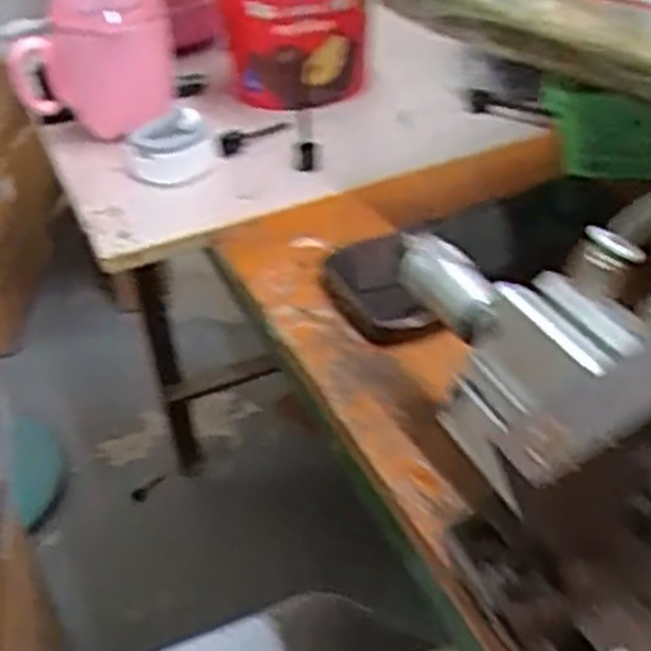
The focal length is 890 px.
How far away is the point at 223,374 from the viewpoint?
1.316m

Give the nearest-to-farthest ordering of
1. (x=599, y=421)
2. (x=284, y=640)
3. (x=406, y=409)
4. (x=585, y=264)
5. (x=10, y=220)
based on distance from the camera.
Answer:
(x=599, y=421) < (x=585, y=264) < (x=406, y=409) < (x=284, y=640) < (x=10, y=220)

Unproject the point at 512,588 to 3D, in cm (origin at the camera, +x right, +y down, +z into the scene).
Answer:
(5.3, 7.5, 25.8)

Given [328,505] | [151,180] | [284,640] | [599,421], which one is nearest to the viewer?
[599,421]

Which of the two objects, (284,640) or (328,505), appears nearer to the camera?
(284,640)

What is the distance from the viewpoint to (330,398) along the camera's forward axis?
390mm

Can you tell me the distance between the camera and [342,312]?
1.441 ft

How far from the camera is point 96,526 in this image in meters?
1.329

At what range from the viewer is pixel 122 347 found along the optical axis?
1549 mm

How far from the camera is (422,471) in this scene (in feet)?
1.143

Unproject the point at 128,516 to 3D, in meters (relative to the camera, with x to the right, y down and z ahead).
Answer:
(-0.295, 0.285, 1.337)

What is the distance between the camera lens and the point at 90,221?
0.550 m

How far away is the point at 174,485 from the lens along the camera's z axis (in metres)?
1.333

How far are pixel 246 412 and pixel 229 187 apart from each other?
907 mm

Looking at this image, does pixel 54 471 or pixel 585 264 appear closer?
pixel 585 264

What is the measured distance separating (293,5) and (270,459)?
855 mm

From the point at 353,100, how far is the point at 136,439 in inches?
37.03

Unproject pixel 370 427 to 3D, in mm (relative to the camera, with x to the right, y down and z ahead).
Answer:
(18, 42, 371)

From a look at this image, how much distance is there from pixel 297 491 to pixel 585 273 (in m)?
1.051

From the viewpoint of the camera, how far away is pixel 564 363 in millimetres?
251

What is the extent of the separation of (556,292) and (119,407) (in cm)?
129.7

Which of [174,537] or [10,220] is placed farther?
[10,220]

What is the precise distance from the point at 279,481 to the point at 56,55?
808 mm
